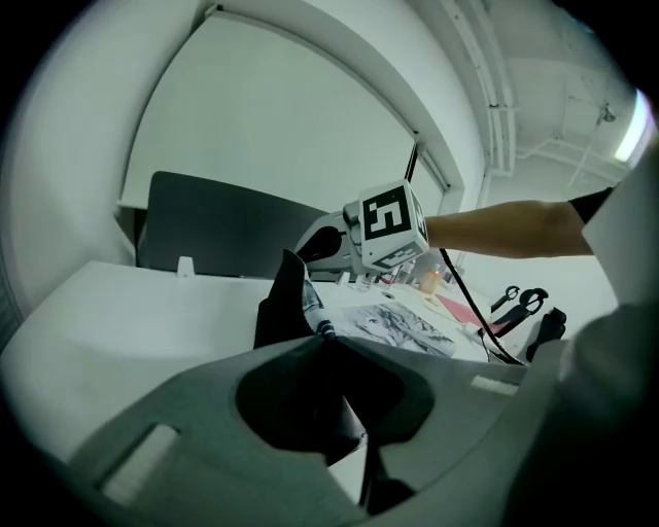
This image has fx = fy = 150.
### How far from the camera would you say the surface at (412, 321) is? A rough figure will do.
50 centimetres

### quick check: the surface at (341, 188) or the surface at (199, 357) closer to cam?
The surface at (199, 357)

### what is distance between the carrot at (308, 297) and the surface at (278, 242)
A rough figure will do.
Carrot not visible

### Give the pixel coordinates of the dark panel.
(206, 227)

